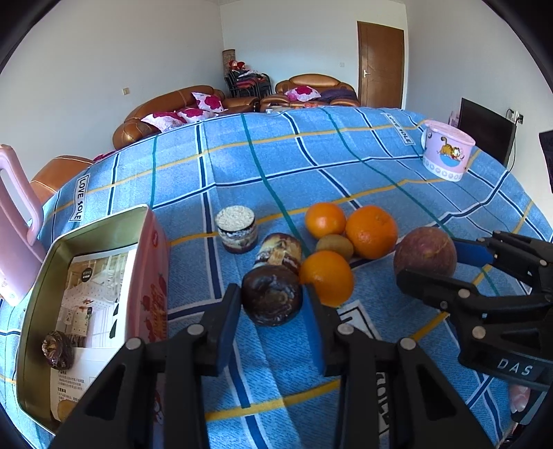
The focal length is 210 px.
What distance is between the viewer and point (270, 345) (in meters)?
0.117

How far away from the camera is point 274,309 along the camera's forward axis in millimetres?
111

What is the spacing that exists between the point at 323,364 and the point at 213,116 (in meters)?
2.700

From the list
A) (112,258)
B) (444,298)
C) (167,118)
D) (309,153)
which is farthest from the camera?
(167,118)

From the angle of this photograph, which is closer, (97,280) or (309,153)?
(97,280)

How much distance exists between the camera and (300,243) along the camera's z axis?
0.508 ft

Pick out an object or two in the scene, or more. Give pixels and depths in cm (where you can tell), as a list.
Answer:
- tin (38, 311)
- dark wrinkled fruit (272, 299): 11.2 cm

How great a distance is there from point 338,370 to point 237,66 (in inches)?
168.40

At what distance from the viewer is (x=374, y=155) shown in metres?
0.321

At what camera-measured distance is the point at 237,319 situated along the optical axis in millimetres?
100

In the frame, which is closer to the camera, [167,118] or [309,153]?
[309,153]

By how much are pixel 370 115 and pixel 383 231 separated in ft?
1.079

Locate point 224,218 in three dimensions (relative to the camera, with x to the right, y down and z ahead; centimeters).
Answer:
(-4.4, -0.5, 17.4)

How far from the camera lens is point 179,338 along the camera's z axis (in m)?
0.067

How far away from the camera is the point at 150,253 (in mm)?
140

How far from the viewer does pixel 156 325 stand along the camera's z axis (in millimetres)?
113

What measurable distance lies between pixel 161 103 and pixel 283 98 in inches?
70.35

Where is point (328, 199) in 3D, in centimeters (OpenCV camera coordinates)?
(5.8, -2.9, 23.2)
